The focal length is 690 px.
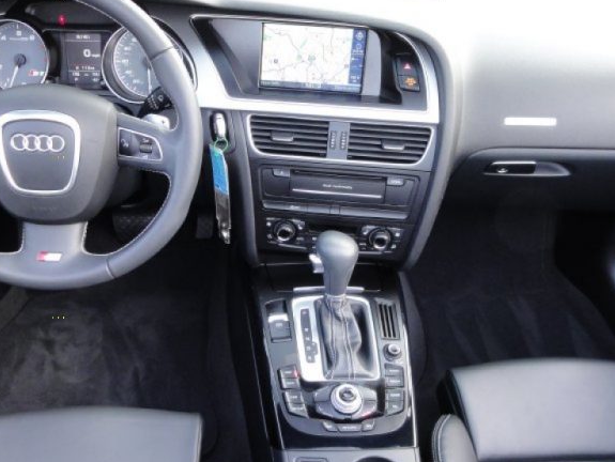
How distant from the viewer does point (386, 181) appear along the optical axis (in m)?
1.55

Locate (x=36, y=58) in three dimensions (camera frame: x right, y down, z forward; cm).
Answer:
(-57, -36, 145)

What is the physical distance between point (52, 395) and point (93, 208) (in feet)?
3.15

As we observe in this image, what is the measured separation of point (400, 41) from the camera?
1.47m

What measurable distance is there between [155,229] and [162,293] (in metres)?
1.10

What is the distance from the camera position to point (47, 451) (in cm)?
128

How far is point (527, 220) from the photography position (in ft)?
8.08

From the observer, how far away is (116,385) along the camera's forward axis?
201 cm

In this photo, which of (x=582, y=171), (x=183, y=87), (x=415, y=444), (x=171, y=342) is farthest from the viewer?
(x=171, y=342)

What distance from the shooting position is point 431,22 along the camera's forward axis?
4.70 feet

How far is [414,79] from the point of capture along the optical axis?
58.4 inches

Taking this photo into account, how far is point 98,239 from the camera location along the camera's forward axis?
2249 millimetres

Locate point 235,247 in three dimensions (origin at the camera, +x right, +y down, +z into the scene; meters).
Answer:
(-0.20, 0.05, 1.93)

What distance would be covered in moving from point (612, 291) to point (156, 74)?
169cm

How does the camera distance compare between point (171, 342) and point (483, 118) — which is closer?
point (483, 118)

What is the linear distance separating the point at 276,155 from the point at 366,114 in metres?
0.21

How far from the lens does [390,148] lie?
150 centimetres

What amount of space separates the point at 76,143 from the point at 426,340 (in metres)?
1.35

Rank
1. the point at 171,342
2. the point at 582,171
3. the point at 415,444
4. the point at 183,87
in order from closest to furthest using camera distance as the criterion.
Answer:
1. the point at 183,87
2. the point at 415,444
3. the point at 582,171
4. the point at 171,342

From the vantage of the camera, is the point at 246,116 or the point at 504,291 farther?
the point at 504,291

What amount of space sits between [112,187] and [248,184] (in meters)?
0.36

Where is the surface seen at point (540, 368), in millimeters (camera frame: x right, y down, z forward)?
(504, 299, 1524)

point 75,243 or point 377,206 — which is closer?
point 75,243
